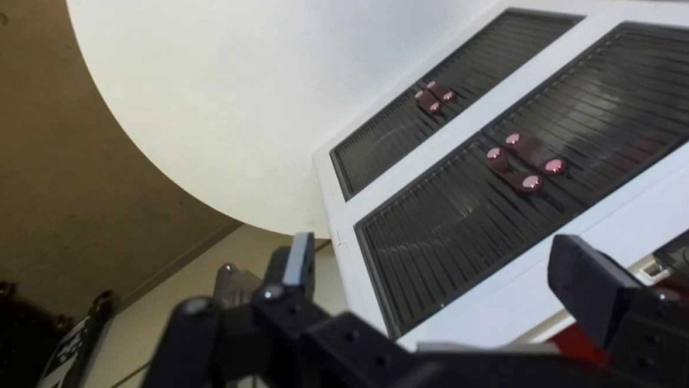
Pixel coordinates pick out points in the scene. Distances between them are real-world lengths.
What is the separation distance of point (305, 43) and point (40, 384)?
5.387ft

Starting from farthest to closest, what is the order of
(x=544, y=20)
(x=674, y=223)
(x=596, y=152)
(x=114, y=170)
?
(x=114, y=170), (x=544, y=20), (x=596, y=152), (x=674, y=223)

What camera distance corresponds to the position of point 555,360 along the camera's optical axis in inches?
3.69

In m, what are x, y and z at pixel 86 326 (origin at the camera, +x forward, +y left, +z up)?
(1.667, 0.999, -0.516)

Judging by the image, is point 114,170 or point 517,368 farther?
point 114,170

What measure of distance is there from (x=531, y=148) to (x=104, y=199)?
154.8 centimetres

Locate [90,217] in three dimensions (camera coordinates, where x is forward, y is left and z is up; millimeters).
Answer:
(1583, 931, -86)

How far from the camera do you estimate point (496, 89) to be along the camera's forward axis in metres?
0.57

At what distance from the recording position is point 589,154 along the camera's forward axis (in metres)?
0.39

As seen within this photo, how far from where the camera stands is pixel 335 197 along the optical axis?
2.177 feet

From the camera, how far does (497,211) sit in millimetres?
417

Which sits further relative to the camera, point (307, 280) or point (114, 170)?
point (114, 170)

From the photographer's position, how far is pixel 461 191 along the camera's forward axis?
0.48 metres

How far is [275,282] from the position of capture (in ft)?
0.40

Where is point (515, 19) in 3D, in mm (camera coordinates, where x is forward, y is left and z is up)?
(704, -280, 285)

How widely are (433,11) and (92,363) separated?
1.64 meters

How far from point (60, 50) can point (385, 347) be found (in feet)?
5.18

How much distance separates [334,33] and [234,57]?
17.8cm

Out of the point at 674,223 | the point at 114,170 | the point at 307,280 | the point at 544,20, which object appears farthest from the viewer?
the point at 114,170

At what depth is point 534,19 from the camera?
662mm

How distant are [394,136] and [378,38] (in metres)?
0.21

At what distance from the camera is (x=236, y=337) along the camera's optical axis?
10.6 centimetres

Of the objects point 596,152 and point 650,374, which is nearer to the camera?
point 650,374
